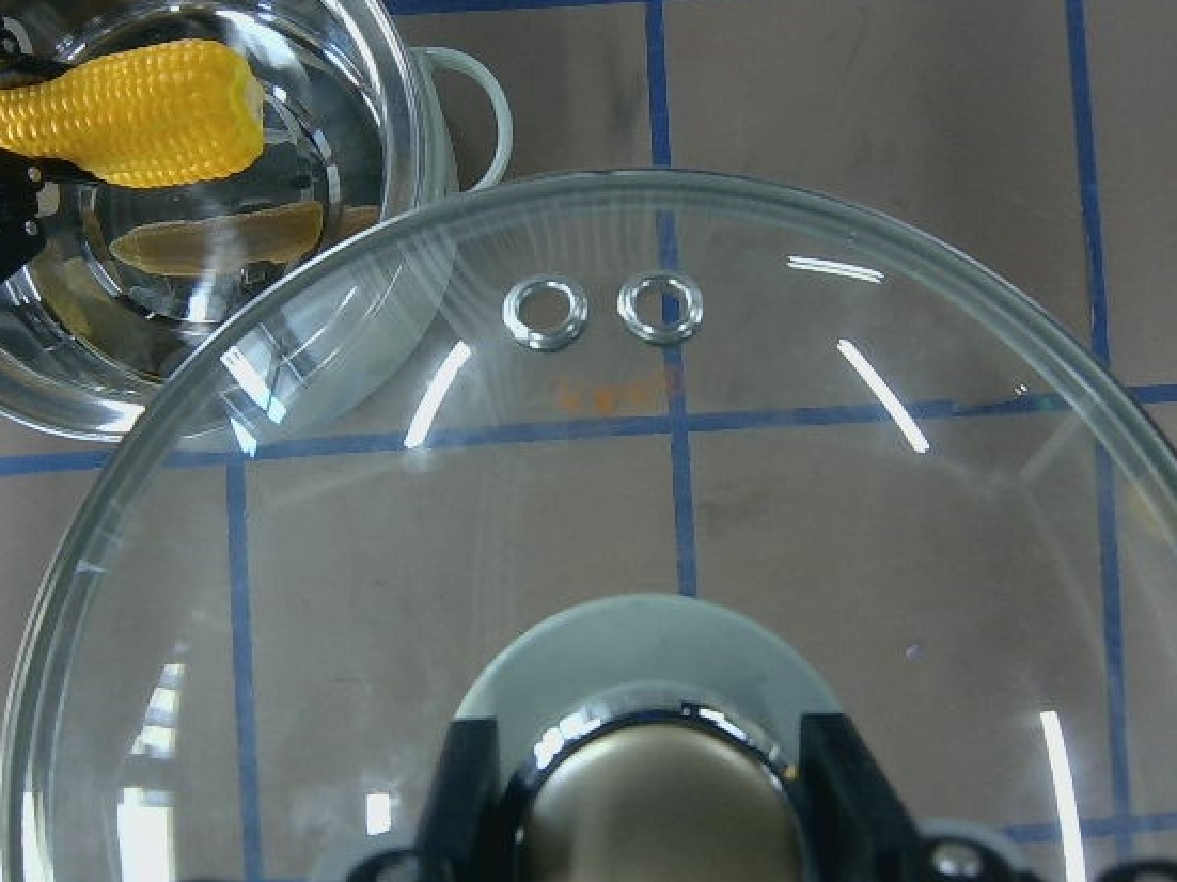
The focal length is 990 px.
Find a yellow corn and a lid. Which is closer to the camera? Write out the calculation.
Yellow corn: at (152, 116), depth ~ 35.0 cm
Lid: at (1026, 652), depth ~ 51.1 cm
Compare the depths: 35.0 < 51.1
Closer: yellow corn
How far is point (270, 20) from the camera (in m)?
0.46
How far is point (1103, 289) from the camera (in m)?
0.54
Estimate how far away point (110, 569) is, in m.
0.21
